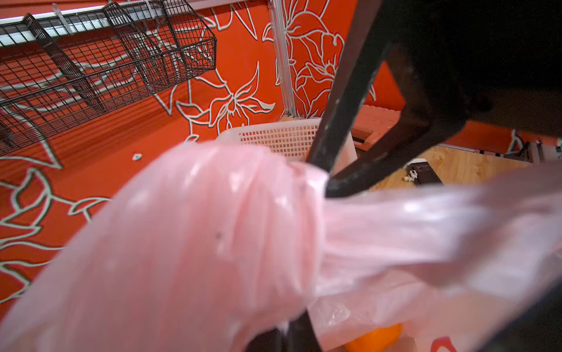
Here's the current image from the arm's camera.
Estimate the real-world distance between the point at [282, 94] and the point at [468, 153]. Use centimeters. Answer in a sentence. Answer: As the crow flies, the point at [282, 94] to the point at [468, 153] is 64.7 centimeters.
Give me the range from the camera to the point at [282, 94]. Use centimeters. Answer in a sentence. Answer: The point at [282, 94] lies at roughly 85.0 centimeters from the camera.
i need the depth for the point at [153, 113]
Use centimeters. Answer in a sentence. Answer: The z-distance from the camera to the point at [153, 113] is 48.1 centimeters.
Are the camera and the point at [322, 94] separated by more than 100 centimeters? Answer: no
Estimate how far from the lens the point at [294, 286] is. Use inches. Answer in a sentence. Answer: Measured from the camera, the point at [294, 286] is 2.7 inches away.
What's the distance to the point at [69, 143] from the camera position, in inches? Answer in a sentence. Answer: The point at [69, 143] appears at a camera distance of 14.7 inches.
